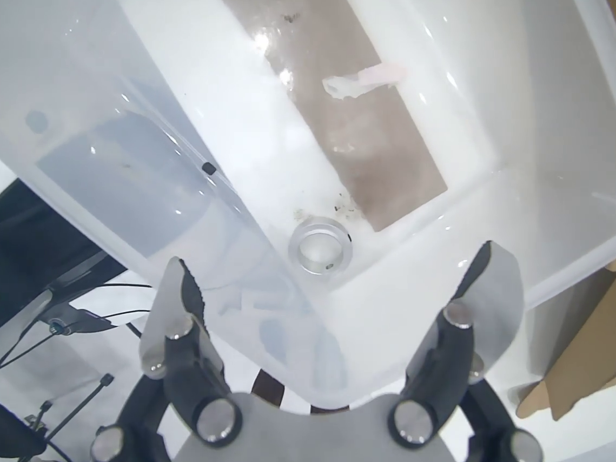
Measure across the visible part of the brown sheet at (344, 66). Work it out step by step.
True span ≈ 5.9 cm
Opposite edges: (293, 101), (373, 48)
Span in the image = √((373 - 293)² + (101 - 48)²) = 96 px
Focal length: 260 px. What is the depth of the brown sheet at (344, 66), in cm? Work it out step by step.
Depth = focal length · true span / span in the image = 260 · 5.9 / 96 = 16.0 cm
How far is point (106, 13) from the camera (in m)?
0.14
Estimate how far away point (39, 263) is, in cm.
62.3
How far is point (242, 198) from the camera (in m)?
0.20
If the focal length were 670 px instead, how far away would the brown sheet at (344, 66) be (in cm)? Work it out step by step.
Depth = focal length · true span / span in the image = 670 · 5.9 / 96 = 41.2 cm
